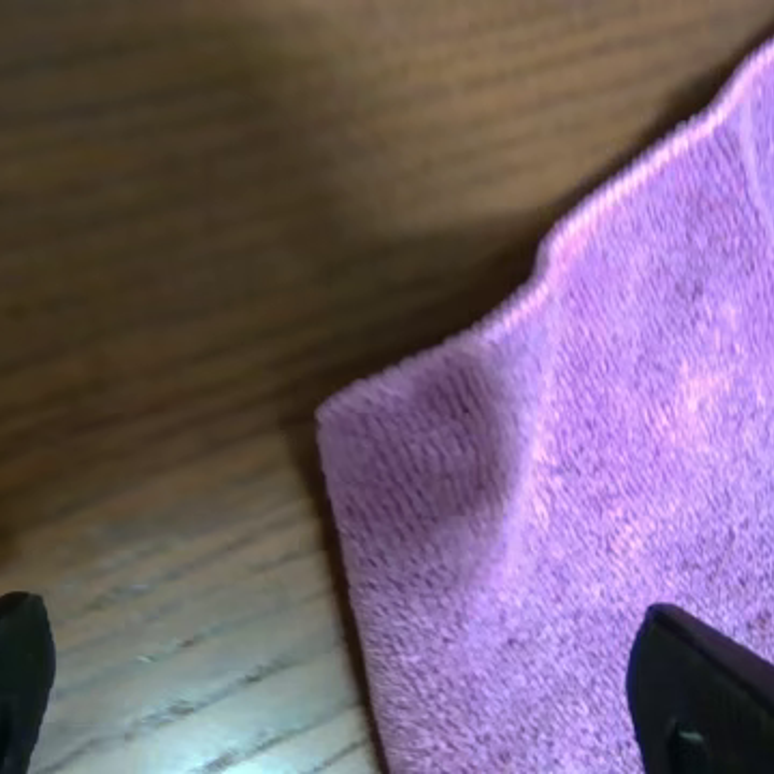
State the distance between the gripper fingertips and the mauve cloth at (710, 433).
=> Approximately 11.3 cm
